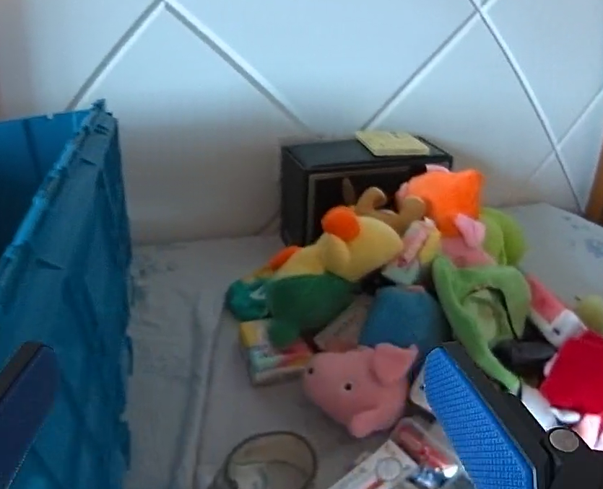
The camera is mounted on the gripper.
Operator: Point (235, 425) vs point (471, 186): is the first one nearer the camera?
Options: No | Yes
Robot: Yes
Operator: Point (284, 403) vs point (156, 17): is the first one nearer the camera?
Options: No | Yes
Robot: Yes
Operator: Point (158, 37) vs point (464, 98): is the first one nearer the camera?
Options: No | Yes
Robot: Yes
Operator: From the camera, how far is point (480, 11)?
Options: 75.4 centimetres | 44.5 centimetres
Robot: 75.4 centimetres
